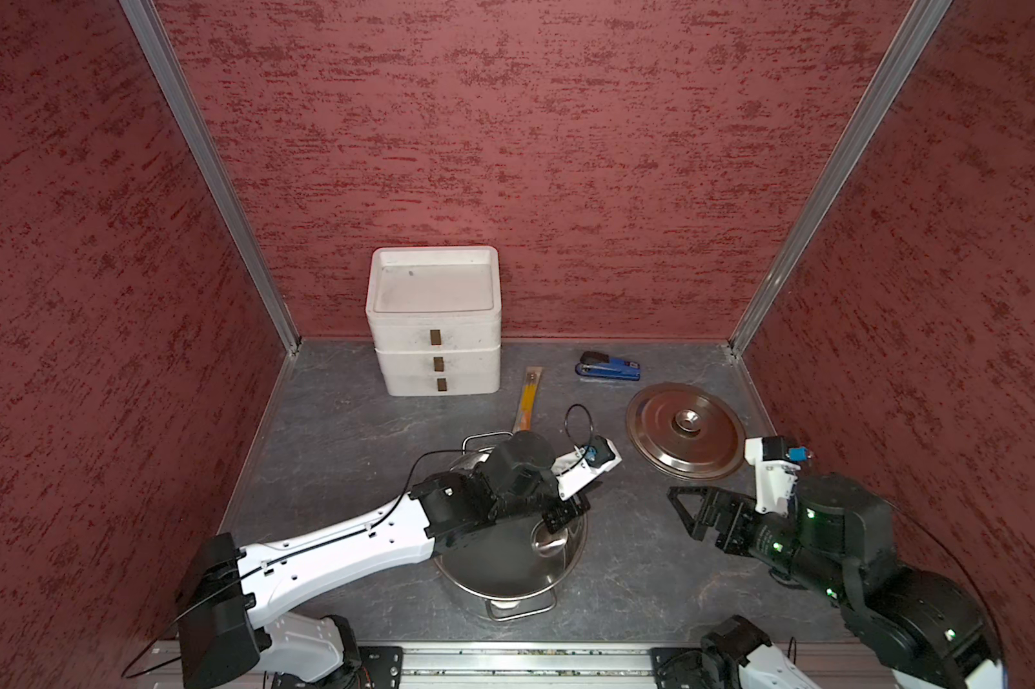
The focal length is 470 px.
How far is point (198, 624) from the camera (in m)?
0.437
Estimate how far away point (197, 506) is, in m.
0.889
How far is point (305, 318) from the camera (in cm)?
121.4
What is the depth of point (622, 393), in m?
1.132
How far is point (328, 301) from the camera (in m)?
1.179
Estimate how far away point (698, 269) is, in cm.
110.1
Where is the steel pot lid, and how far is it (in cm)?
(687, 431), 103.8 cm
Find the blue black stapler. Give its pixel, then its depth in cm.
(600, 366), 114.9 cm
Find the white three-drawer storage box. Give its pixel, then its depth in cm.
(434, 314), 93.1 cm
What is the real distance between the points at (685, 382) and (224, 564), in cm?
103.6
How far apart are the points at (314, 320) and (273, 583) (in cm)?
91.9
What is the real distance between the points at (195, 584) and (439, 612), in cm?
47.7
